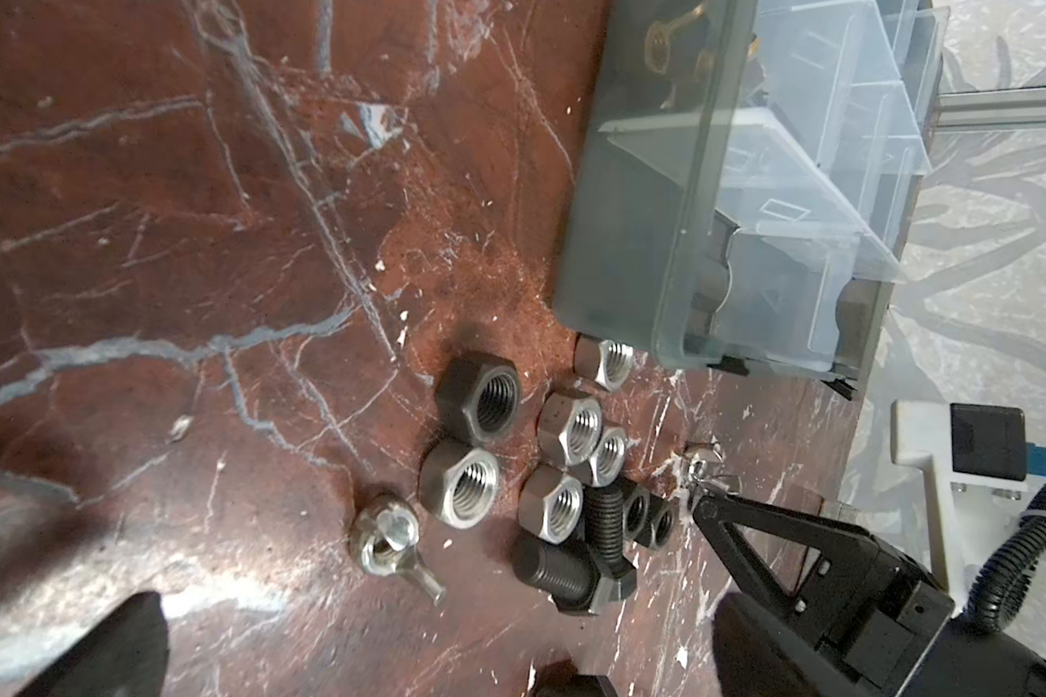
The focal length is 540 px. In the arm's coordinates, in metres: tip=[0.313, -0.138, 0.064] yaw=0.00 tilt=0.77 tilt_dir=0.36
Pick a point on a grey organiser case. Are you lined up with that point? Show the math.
Grey organiser case: pixel (661, 173)
Going straight down, the gripper lands at: (286, 500)
Error right in the picture ~ 0.103 m
Error up in the picture ~ 0.075 m
Picture right, in the arm's axes = (cos(yaw), sin(yaw)) = (cos(0.00), sin(0.00)) = (1.000, 0.000)
Picture up, in the arm's axes = (-sin(yaw), cos(yaw)) = (0.000, 1.000)
Move = error right * picture right + error up * picture up = 0.103 * (1.000, 0.000) + 0.075 * (0.000, 1.000) = (0.103, 0.075) m
New position = tip + move = (0.313, -0.138) + (0.103, 0.075) = (0.416, -0.063) m
Length of the move = sqrt(0.103**2 + 0.075**2) = 0.127 m
Lined up (within 0.02 m)? 0.127 >= 0.02, so no
